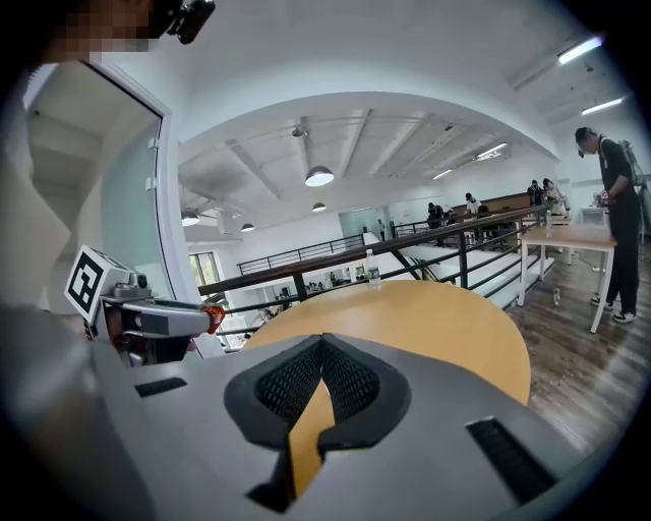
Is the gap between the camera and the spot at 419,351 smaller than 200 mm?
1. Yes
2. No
2. No
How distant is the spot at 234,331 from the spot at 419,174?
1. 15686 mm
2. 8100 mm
2. 8100 mm
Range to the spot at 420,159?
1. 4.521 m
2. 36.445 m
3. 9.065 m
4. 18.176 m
1. 4.521 m
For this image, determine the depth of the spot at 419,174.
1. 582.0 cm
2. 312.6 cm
1. 582.0 cm
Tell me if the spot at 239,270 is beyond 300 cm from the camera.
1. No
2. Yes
2. Yes
